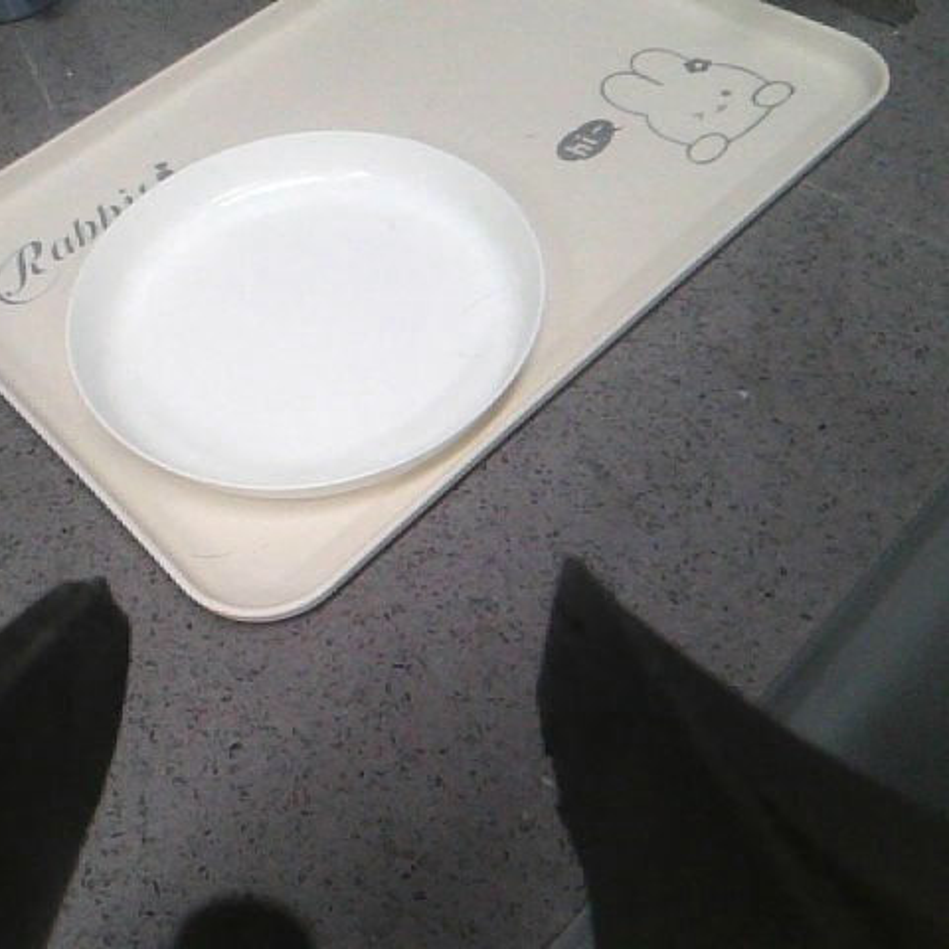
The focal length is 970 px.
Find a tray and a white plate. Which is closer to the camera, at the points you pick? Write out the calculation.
Tray: at (641, 123), depth ≈ 43.1 cm
White plate: at (317, 301), depth ≈ 38.8 cm
Compare the depths: 38.8 < 43.1
Closer: white plate
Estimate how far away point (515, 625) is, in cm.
30.5
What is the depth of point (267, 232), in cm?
41.5
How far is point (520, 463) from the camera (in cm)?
33.9
